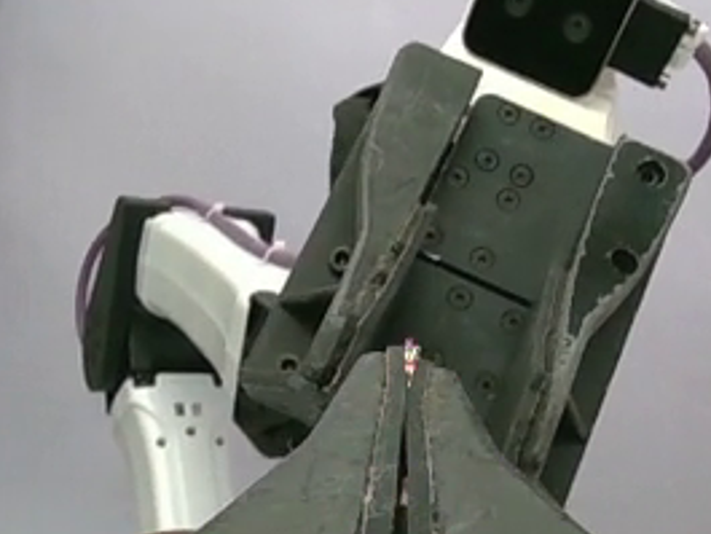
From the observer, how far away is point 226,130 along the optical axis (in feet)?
2.502

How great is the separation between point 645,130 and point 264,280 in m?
0.399

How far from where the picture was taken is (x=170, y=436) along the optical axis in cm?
58.3

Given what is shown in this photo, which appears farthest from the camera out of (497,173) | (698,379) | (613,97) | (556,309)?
(698,379)

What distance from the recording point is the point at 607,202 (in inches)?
10.19

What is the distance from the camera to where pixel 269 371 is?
25.1 centimetres

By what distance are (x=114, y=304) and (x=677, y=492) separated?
0.490 m

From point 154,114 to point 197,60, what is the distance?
0.049 m

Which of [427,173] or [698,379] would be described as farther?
[698,379]

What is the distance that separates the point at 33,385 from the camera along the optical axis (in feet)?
2.650

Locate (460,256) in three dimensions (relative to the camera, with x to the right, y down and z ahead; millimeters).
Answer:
(27, -3, 267)

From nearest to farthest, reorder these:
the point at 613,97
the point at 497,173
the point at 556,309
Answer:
the point at 556,309 → the point at 497,173 → the point at 613,97

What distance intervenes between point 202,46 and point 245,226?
21.8 cm

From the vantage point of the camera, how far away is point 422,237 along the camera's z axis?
255 mm

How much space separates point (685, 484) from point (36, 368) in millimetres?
517

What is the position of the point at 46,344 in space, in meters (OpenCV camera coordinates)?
(-0.229, 0.058, 0.800)

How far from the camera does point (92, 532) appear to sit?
0.837 meters

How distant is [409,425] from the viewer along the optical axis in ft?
0.400

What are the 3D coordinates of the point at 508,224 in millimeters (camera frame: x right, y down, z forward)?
(40, -11, 269)

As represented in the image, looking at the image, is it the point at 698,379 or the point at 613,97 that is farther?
the point at 698,379

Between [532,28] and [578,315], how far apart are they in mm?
94

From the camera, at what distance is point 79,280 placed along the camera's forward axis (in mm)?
740

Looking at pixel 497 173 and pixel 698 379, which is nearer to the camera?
pixel 497 173
